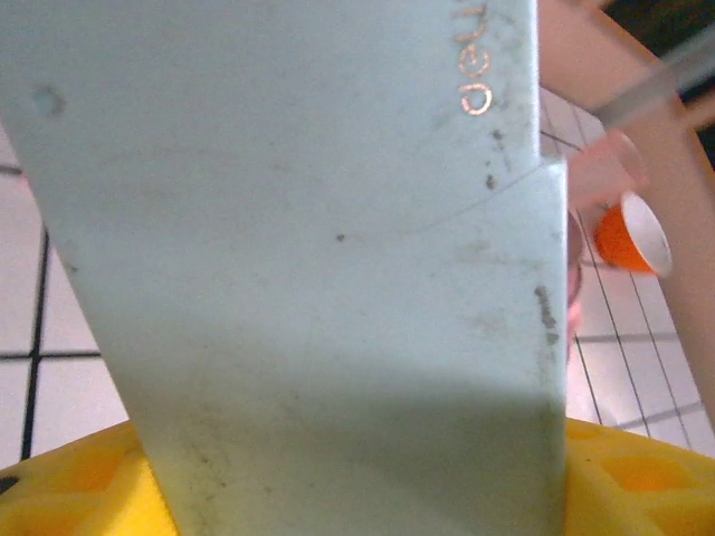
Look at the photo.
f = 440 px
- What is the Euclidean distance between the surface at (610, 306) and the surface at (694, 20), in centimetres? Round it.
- ~46 centimetres.
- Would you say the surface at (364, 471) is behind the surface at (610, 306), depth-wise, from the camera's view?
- No.
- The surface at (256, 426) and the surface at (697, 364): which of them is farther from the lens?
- The surface at (697, 364).
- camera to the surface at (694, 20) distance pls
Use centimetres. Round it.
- ~66 centimetres.
